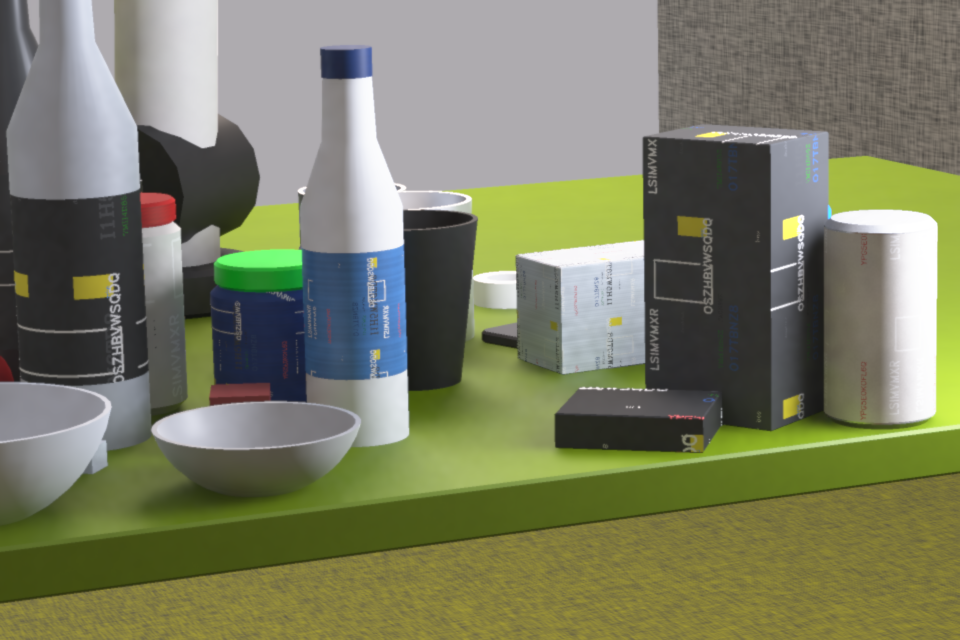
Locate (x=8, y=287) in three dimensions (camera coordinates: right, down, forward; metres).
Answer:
(-0.293, -0.020, 1.674)

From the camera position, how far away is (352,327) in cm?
156.2

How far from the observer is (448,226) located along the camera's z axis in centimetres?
170.0

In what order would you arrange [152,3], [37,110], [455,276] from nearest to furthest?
[37,110]
[455,276]
[152,3]

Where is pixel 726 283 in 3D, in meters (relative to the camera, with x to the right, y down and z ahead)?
(0.146, -0.022, 1.590)

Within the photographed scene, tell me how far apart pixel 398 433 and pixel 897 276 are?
1.004 ft

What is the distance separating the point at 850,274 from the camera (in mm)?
1574

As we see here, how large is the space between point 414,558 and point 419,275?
2206 millimetres

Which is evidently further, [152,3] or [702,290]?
[152,3]

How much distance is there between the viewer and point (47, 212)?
61.14 inches

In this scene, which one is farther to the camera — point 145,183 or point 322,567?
point 322,567

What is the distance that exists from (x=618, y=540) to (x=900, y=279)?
7.869 ft

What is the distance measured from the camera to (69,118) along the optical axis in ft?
5.071

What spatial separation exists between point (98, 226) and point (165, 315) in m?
0.117

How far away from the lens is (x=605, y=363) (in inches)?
69.78

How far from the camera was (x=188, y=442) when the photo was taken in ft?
4.964

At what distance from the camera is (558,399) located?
1.688 metres
